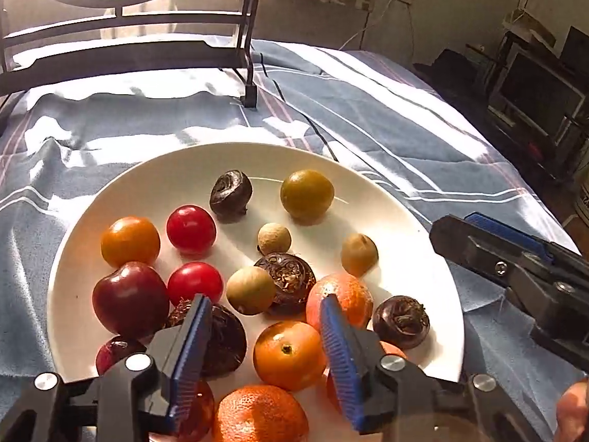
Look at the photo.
Edge to edge, the green-yellow round fruit spans 40 mm.
Of the green-yellow round fruit and the dark red plum, the more remote from the camera is the green-yellow round fruit.
Relative to the camera, the white plate sits at a depth of 216 mm.
